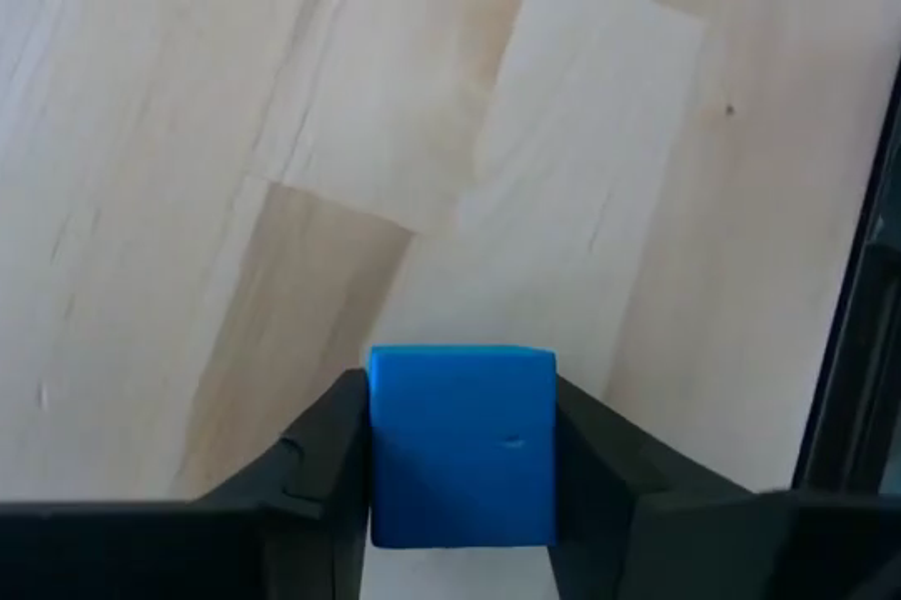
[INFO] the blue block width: 2.8 cm
